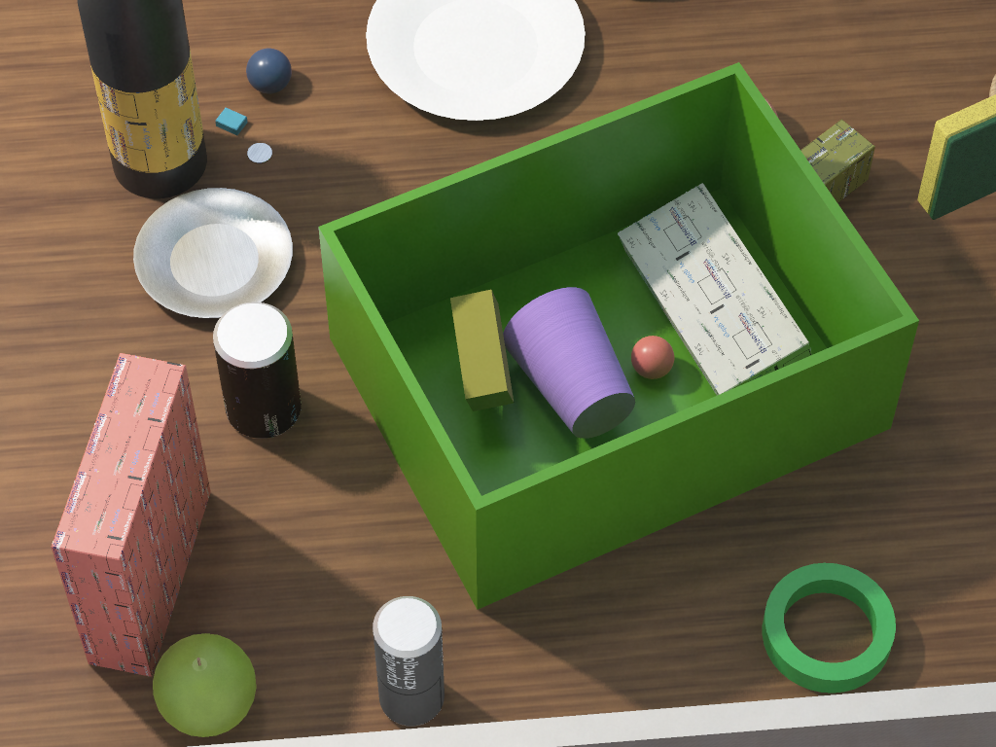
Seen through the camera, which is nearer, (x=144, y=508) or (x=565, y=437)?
(x=144, y=508)

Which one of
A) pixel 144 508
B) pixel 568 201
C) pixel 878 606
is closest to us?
pixel 144 508

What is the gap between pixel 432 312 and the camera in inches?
87.03

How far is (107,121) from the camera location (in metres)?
2.209

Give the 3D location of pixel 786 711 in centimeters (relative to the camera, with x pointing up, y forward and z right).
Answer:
(-21.3, 155.6, 18.1)

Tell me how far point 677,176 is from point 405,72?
29.5cm

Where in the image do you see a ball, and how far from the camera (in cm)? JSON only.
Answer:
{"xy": [268, 71], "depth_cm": 231.3}

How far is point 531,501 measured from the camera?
6.377ft

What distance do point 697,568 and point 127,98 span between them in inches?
25.23

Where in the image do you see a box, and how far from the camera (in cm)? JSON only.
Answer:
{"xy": [133, 515], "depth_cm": 187.1}

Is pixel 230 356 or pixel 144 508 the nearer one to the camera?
pixel 144 508

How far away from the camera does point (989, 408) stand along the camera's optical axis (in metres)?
2.161

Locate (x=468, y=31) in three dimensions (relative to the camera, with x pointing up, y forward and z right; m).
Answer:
(0.330, 2.383, -0.029)

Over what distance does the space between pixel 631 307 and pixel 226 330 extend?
38.0 centimetres

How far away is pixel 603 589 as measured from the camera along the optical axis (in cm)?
206.6

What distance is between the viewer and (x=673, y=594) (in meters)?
2.063

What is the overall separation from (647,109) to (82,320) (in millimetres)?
538

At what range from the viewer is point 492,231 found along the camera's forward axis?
216.5cm

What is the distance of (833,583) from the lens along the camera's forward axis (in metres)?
2.049
